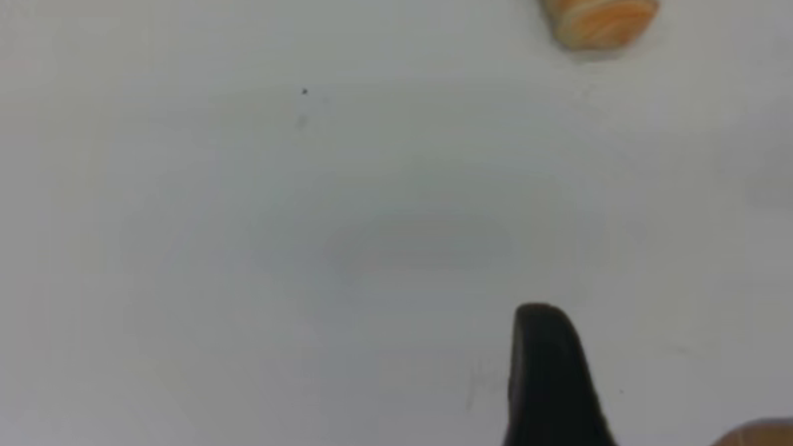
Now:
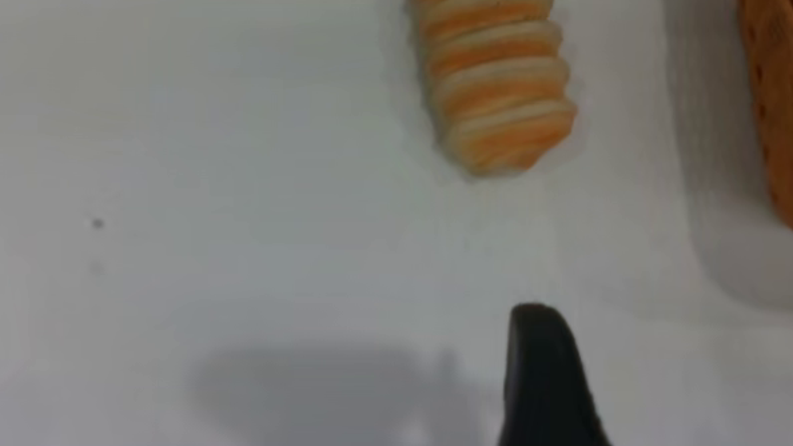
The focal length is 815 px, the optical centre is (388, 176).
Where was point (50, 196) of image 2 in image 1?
[270, 77]
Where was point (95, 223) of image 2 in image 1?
[301, 93]
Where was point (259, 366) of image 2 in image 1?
[421, 185]
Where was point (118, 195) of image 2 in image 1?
[317, 75]
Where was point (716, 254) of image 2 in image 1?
[781, 111]
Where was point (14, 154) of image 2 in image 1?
[245, 50]
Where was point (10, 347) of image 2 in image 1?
[242, 170]
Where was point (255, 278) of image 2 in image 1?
[417, 128]
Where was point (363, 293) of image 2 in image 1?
[498, 138]
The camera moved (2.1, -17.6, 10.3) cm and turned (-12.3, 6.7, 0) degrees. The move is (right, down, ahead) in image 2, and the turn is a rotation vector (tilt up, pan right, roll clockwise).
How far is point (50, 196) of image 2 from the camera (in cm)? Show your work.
Match in image 1: (270, 77)
Lens distortion: small
With the camera's turn undone = (270, 77) rotated by (12.3, -6.7, 0) degrees = (161, -113)
Parallax in y = -113 - 196 = -309 px
Pixels from centre = -113 - 176 = -289 px
Depth = (focal length * move down - pixels from centre * move ahead) / parallax = (815 * (-17.6) - (-289) * 10.3) / (-309) = (-14344 - (-2976.7)) / (-309) = -11367.3 / (-309) = 36.8 cm
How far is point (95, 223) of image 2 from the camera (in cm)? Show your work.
Match in image 1: (301, 93)
Lens distortion: small
With the camera's turn undone = (301, 93) rotated by (12.3, -6.7, 0) degrees = (196, -94)
Parallax in y = -94 - 223 = -317 px
Pixels from centre = -94 - 176 = -270 px
Depth = (focal length * move down - pixels from centre * move ahead) / parallax = (815 * (-17.6) - (-270) * 10.3) / (-317) = (-14344 - (-2781)) / (-317) = -11563 / (-317) = 36.5 cm
